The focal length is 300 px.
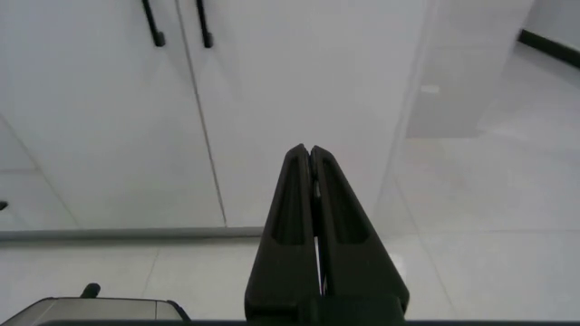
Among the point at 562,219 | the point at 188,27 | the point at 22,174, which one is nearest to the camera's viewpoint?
the point at 188,27

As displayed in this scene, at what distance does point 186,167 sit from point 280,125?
0.793ft

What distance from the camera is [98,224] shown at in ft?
2.549

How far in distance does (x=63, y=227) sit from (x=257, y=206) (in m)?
0.535

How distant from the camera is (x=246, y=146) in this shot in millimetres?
612

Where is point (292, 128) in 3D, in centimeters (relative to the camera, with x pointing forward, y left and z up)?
(58.9, -0.5, 7.3)

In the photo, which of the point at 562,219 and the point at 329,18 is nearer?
the point at 329,18

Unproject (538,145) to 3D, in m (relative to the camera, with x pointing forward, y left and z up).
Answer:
(1.199, -1.009, 0.082)

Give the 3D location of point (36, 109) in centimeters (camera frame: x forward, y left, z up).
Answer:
(56.9, 49.0, 10.9)

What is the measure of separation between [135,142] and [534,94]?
1814 mm

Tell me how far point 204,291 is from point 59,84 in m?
0.562

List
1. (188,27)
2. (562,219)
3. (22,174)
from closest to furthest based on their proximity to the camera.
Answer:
(188,27) → (22,174) → (562,219)

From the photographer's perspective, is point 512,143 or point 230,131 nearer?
point 230,131

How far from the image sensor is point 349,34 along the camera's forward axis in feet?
1.600

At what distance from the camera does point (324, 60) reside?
1.682 feet

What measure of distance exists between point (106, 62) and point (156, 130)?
0.492 feet

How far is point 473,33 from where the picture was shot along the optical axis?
1066 millimetres

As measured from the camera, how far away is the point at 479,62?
1.136m

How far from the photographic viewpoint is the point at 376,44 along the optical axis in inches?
19.64

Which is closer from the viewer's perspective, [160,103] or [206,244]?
[160,103]

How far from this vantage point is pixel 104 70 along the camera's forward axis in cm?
52.3

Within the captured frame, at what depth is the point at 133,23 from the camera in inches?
18.77

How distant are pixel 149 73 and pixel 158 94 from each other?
0.133 feet
